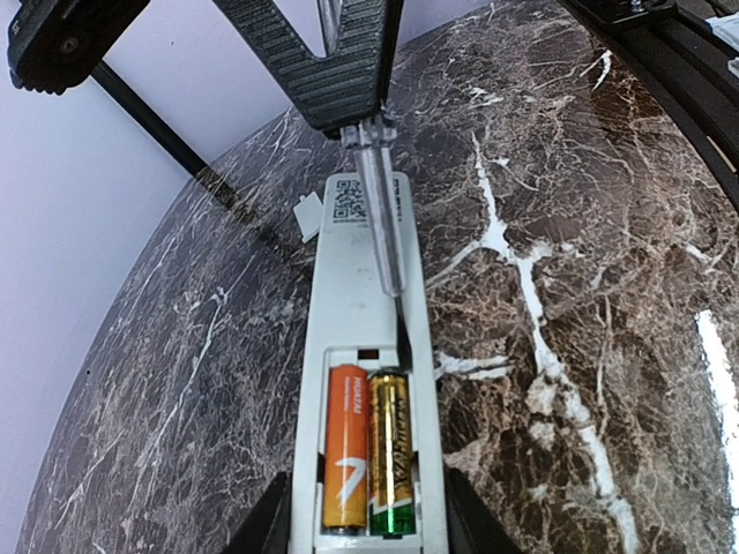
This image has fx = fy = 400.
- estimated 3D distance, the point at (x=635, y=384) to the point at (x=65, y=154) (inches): 32
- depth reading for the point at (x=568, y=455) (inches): 4
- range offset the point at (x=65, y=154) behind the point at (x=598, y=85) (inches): 14
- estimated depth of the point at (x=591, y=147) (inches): 7
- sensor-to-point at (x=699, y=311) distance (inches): 4
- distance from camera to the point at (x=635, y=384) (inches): 4
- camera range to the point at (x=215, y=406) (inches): 9
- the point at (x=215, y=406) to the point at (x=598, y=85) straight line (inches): 12
